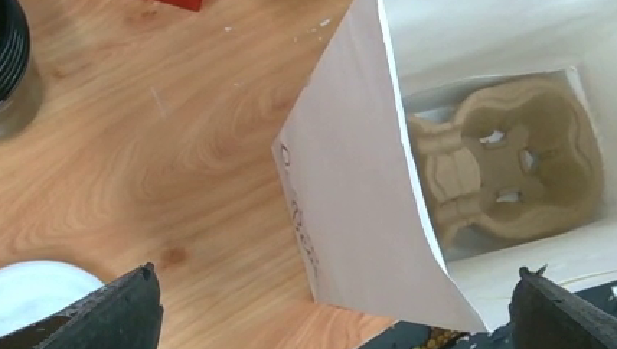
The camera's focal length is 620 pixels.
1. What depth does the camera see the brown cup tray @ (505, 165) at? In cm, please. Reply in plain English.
Around 45.8cm.
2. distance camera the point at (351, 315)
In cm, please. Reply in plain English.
Maybe 42.4cm.
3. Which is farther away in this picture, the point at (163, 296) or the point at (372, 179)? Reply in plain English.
The point at (163, 296) is further away.
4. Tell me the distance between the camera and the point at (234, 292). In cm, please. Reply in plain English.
Maybe 41.4cm.
